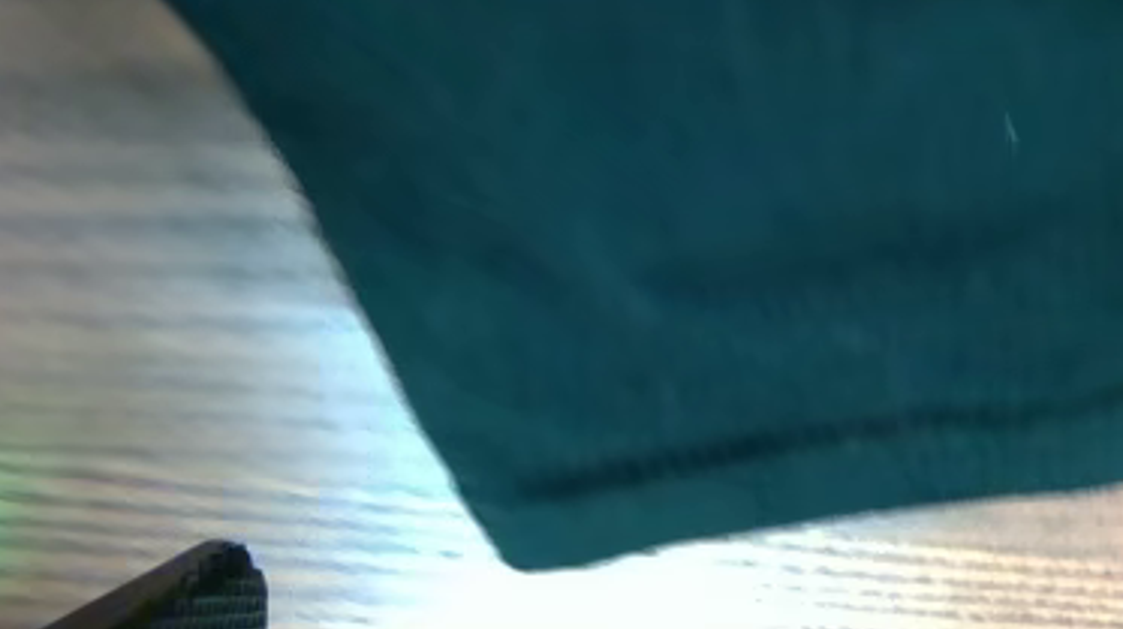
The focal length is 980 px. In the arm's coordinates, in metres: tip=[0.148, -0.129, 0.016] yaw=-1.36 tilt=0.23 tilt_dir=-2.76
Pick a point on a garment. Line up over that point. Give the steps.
Garment: at (961, 100)
Where the gripper would land: (694, 375)
Offset right in the picture ≈ 0.026 m
Offset up in the picture ≈ 0.038 m
Picture right, in the arm's axes = (cos(yaw), sin(yaw)) = (cos(-1.36), sin(-1.36)) = (0.209, -0.978)
Picture up, in the arm's axes = (-sin(yaw), cos(yaw)) = (0.978, 0.209)
Move = offset right × picture right + offset up × picture up = 0.026 × (0.209, -0.978) + 0.038 × (0.978, 0.209) = (0.043, -0.017) m
Target = tip + move = (0.148, -0.129) + (0.043, -0.017) = (0.191, -0.146) m
Length of the move = √(0.043² + (-0.017)²) = 0.046 m
Lined up before the move (within 0.02 m)? 0.046 ≥ 0.02, so no
